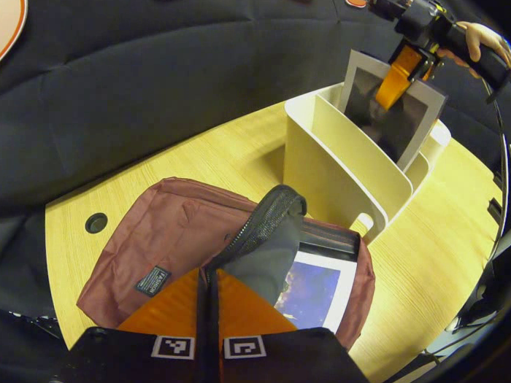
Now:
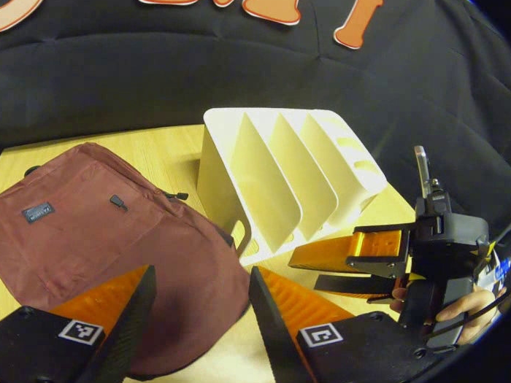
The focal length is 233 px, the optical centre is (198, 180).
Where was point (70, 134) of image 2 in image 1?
[117, 167]
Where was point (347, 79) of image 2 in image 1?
[363, 36]
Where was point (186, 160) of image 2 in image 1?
[256, 158]
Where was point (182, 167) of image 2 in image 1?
[255, 166]
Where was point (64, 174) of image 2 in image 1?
[155, 226]
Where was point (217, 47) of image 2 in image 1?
[253, 31]
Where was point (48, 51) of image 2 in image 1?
[61, 80]
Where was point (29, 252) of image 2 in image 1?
hidden
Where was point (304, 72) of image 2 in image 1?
[329, 39]
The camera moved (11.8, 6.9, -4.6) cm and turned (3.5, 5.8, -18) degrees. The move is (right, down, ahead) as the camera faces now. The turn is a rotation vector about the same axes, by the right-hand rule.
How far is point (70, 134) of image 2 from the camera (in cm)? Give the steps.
Match in image 1: (117, 167)
Lens distortion: too large to triangulate
Depth ≈ 53.9 cm
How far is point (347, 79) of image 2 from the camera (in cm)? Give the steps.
Match in image 1: (363, 36)
Lens distortion: too large to triangulate
Depth ≈ 60.6 cm
